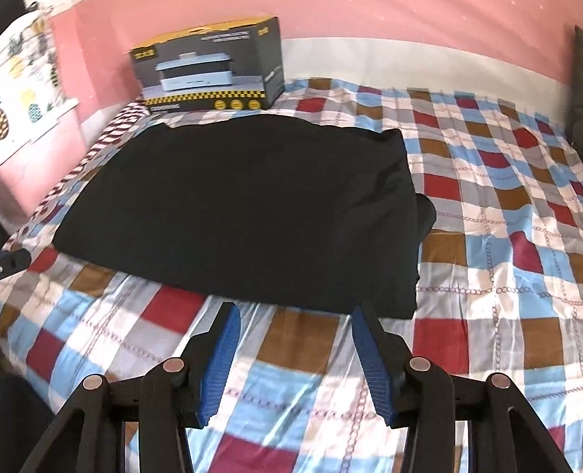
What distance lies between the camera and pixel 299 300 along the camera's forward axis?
10.69 inches

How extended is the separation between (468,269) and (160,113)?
902mm

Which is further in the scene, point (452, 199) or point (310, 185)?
point (452, 199)

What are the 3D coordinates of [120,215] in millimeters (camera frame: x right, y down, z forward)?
(-250, -32, 363)

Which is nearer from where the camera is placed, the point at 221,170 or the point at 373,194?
the point at 373,194

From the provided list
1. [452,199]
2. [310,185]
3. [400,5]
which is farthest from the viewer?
[400,5]

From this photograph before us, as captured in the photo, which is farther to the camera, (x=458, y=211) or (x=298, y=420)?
(x=458, y=211)

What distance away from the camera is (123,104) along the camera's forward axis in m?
1.032

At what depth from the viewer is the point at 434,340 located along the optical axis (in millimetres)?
267

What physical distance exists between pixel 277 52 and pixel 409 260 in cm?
71.3

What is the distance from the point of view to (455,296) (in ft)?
0.989

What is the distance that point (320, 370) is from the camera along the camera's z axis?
0.257 m

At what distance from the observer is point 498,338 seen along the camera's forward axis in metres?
0.253

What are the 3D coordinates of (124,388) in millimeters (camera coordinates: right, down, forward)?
(-51, 46, 67)

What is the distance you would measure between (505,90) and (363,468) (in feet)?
3.315

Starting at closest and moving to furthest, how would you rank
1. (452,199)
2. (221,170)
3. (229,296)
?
1. (229,296)
2. (221,170)
3. (452,199)

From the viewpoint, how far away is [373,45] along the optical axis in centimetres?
68.1

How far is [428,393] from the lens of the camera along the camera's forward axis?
6.2 cm

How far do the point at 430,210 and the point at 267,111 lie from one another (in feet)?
1.648

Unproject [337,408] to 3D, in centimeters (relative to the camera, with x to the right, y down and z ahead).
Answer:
(4.2, 15.9, 22.7)

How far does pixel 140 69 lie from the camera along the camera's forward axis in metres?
0.667

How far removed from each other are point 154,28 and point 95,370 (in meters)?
1.091

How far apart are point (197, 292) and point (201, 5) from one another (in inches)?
36.50
